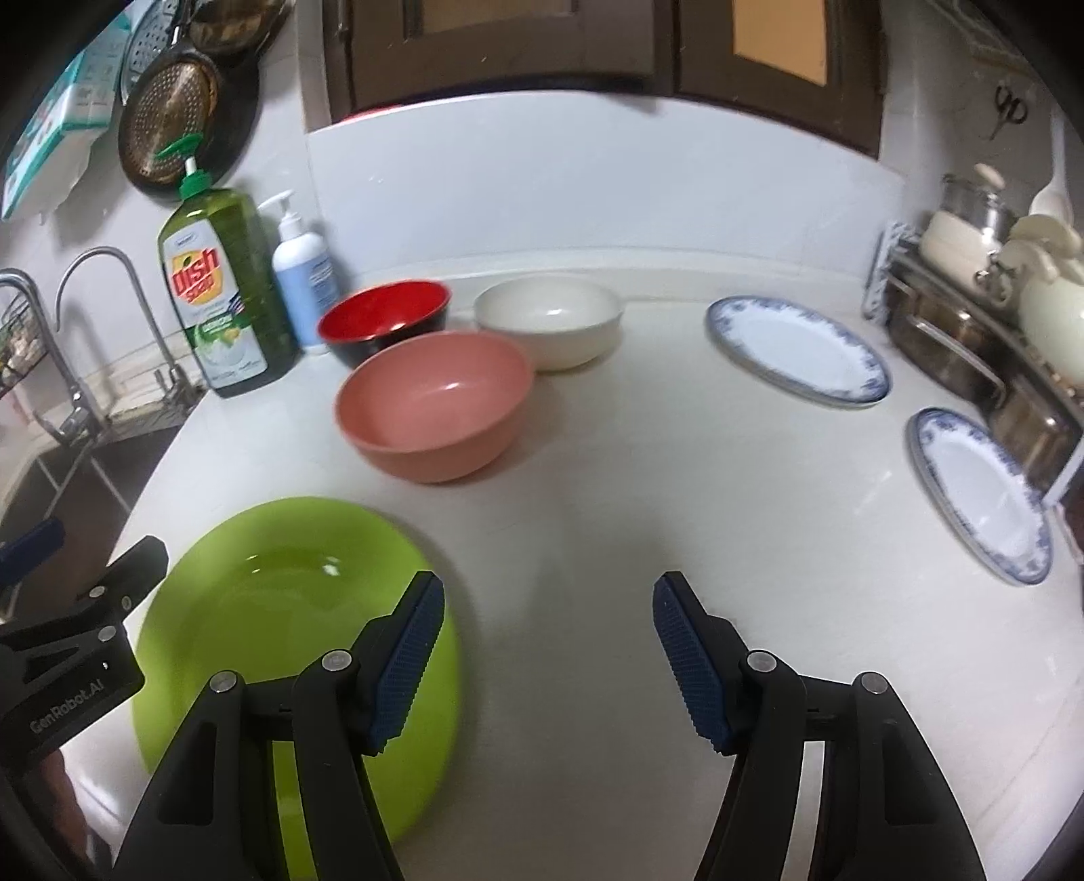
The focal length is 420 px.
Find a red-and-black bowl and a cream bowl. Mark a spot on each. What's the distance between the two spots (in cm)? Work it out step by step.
Red-and-black bowl: at (383, 315), depth ≈ 35.7 cm
Cream bowl: at (549, 318), depth ≈ 37.6 cm
Difference across the image ≈ 15.7 cm
Depth difference = 37.6 - 35.7 = 1.9 cm
Straight-line distance = √(difference across the image² + depth difference²) = √(15.7² + 1.9²) = 15.8 cm
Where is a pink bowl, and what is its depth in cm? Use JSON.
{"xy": [432, 413], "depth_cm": 28.4}
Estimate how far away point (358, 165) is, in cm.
31.1
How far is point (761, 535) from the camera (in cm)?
22.0
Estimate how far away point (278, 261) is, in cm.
31.0
